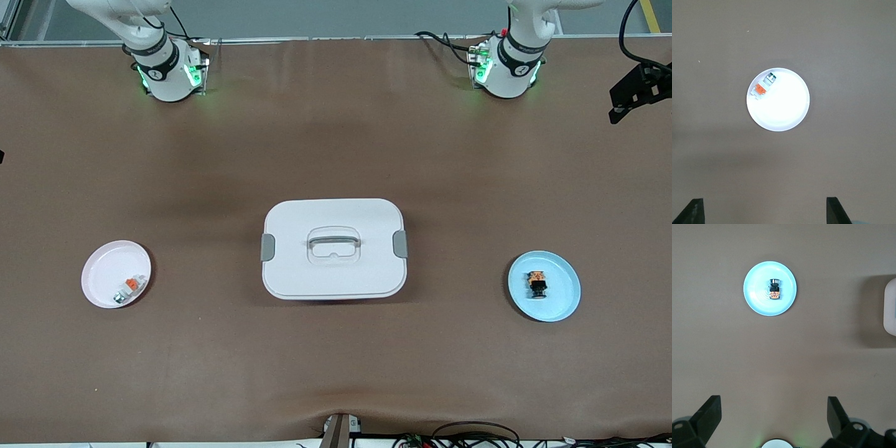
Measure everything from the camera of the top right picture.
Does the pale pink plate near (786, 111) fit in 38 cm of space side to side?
Yes
